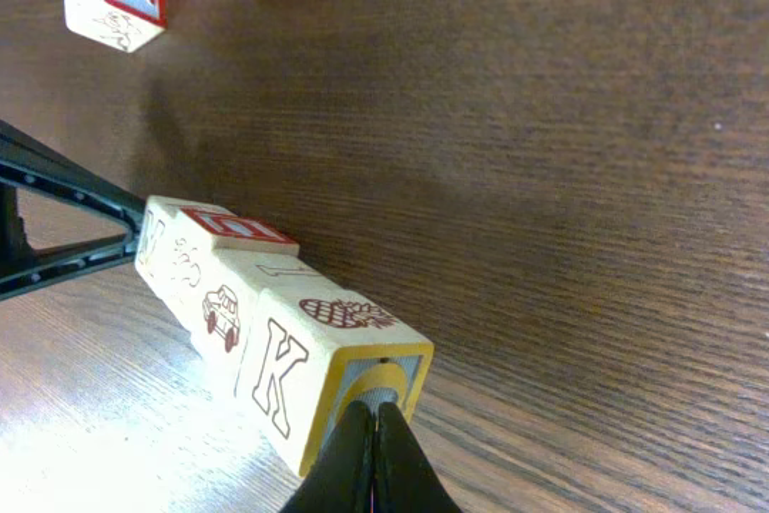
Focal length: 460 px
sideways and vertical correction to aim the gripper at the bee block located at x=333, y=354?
The offset is 0.7 centimetres to the left and 1.5 centimetres up.

